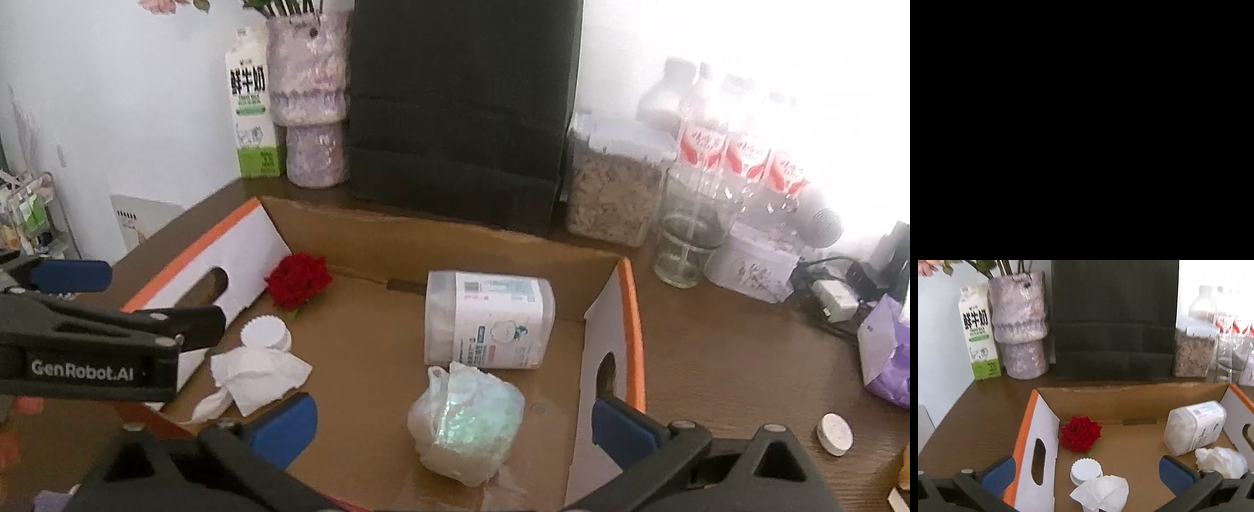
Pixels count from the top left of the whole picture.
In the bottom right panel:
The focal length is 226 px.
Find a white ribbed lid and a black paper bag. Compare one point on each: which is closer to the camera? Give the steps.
White ribbed lid: at (1086, 471), depth: about 26.9 cm
Black paper bag: at (1115, 305), depth: about 41.6 cm
Compare the depths: 26.9 < 41.6
Closer to the camera: white ribbed lid
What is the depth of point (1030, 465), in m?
0.234
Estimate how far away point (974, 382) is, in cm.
50.9
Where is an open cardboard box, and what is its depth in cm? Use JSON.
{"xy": [1132, 399], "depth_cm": 34.5}
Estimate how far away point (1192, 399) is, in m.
0.347
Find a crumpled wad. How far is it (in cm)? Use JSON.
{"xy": [1221, 461], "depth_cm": 21.5}
